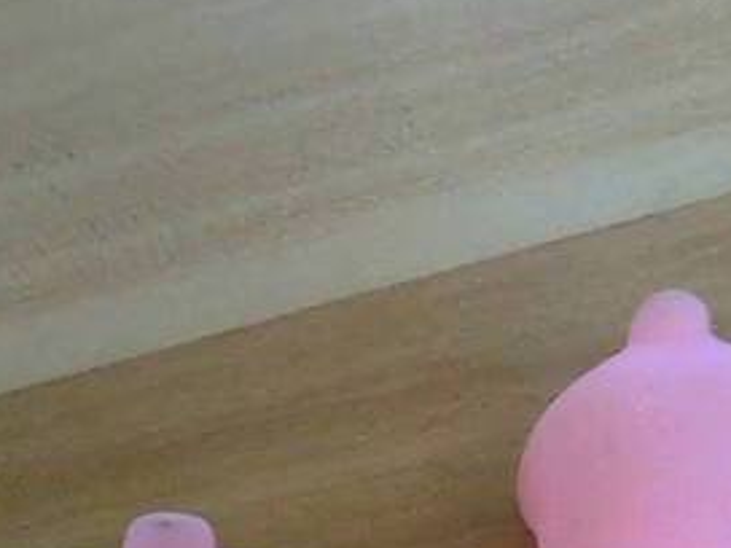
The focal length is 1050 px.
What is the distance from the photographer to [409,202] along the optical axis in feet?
0.45

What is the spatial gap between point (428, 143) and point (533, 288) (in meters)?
0.03

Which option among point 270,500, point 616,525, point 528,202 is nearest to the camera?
point 616,525

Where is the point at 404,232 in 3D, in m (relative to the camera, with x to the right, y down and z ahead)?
(0.004, -0.005, 0.134)

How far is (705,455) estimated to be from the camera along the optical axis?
0.09 metres

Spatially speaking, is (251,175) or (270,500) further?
(251,175)

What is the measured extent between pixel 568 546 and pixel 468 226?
0.172 ft

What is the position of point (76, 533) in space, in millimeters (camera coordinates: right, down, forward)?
(-32, 28, 111)

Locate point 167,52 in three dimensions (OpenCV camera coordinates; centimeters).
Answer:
(-2.8, -3.1, 15.1)

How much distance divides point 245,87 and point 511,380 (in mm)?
56

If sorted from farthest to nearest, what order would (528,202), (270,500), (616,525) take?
(528,202), (270,500), (616,525)

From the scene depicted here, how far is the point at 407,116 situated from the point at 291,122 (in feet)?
0.05

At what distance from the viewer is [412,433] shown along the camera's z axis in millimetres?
119

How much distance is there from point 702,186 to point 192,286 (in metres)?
0.06

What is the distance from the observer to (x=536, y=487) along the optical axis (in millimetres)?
99

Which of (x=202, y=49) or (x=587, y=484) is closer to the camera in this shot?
(x=587, y=484)

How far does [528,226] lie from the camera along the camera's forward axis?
0.14 meters

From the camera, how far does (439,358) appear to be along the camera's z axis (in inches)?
4.90

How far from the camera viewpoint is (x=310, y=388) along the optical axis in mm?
122

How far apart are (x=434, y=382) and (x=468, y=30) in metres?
0.06

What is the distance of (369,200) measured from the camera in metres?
0.14

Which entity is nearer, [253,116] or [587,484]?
[587,484]

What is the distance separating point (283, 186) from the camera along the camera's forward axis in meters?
0.14
